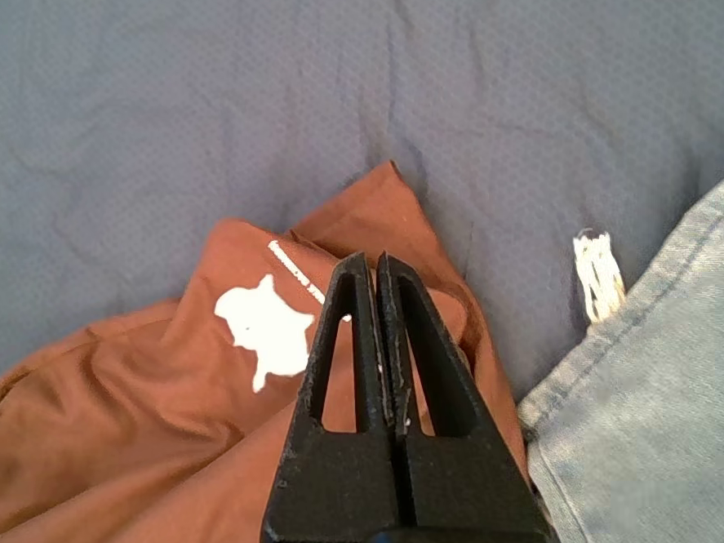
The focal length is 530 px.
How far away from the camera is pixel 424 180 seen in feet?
1.168

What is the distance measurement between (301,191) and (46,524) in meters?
0.274

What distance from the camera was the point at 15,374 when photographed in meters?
0.368

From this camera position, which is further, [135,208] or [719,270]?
[135,208]

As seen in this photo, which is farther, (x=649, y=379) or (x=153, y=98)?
(x=153, y=98)

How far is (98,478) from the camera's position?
34.5 centimetres

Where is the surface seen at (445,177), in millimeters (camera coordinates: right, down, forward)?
(54, -61, 350)

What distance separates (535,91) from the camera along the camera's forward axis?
331 mm

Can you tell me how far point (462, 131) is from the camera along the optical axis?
13.53 inches

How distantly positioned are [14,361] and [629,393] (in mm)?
433

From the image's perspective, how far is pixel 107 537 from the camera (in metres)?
0.319

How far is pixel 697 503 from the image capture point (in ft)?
0.821

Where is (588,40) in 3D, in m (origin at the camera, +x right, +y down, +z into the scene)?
(0.135, -0.138, 0.325)

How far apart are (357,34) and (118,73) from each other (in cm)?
20.0

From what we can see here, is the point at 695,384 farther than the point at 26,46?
No

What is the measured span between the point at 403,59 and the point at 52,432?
1.166 ft

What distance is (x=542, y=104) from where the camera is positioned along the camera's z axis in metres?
0.329

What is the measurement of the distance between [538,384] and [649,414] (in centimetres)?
6.0

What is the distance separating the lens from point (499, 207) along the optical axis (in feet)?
1.106

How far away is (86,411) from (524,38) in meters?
0.383

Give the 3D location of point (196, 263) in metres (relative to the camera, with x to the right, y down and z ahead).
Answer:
(-0.123, -0.006, 0.381)
